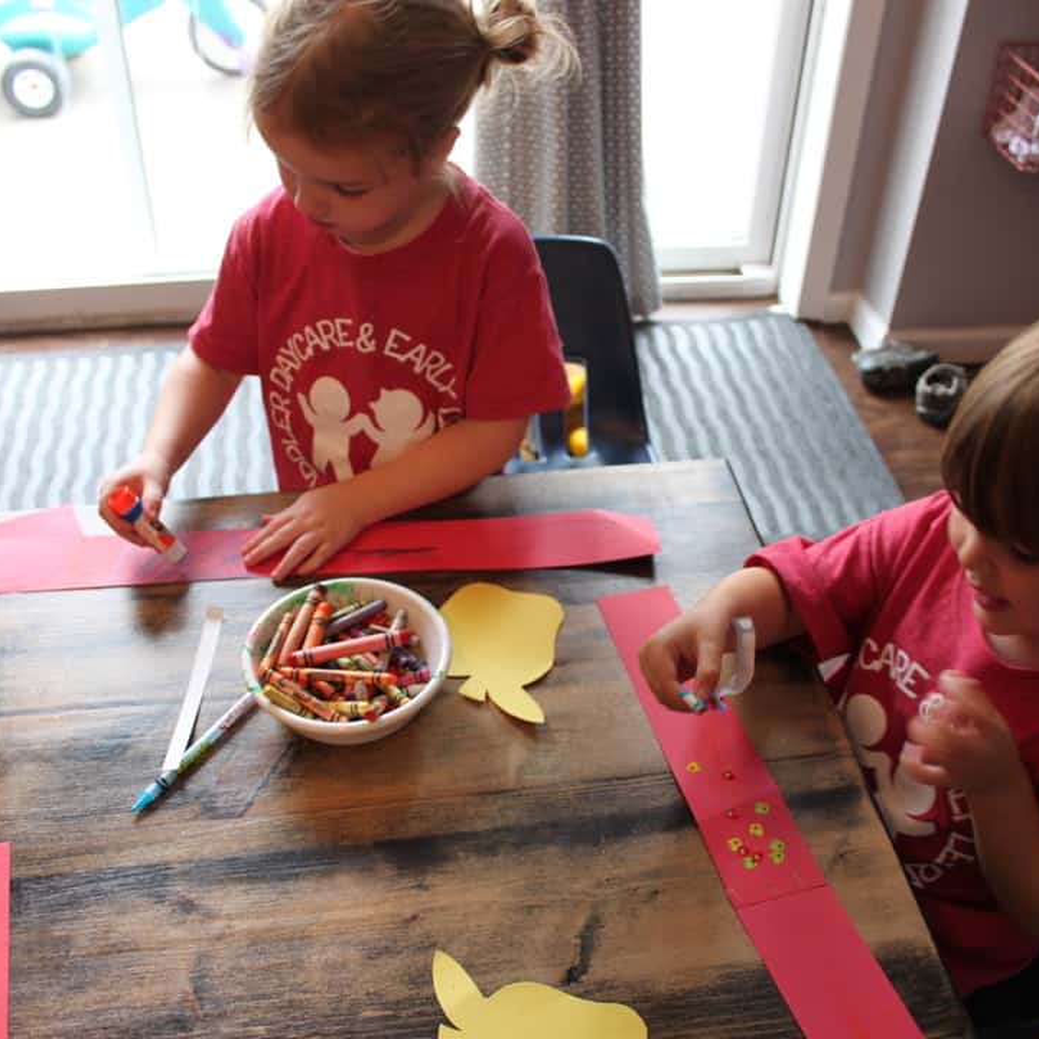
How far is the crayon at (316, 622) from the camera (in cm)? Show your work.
Edges: (326, 600), (311, 648)
Real size ≈ 4.1 cm
Apparent size = √((326 - 311)² + (648 - 600)²) = 50 px
Focal length ≈ 1100 px
Distance = focal length × real size / apparent size = 1100 × 4.1 / 50 = 90.2 cm
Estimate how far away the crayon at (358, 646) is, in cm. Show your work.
Edges: (290, 662), (412, 635)
Real size ≈ 9.9 cm
Apparent size = √((412 - 290)² + (662 - 635)²) = 125 px
Distance = focal length × real size / apparent size = 1100 × 9.9 / 125 = 87.1 cm
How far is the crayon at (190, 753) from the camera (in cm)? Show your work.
Edges: (133, 814), (255, 696)
Real size ≈ 12.6 cm
Apparent size = √((255 - 133)² + (814 - 696)²) = 170 px
Distance = focal length × real size / apparent size = 1100 × 12.6 / 170 = 81.5 cm
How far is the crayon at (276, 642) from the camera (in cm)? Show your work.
Edges: (290, 611), (263, 674)
Real size ≈ 5.4 cm
Apparent size = √((290 - 263)² + (674 - 611)²) = 69 px
Distance = focal length × real size / apparent size = 1100 × 5.4 / 69 = 86.1 cm
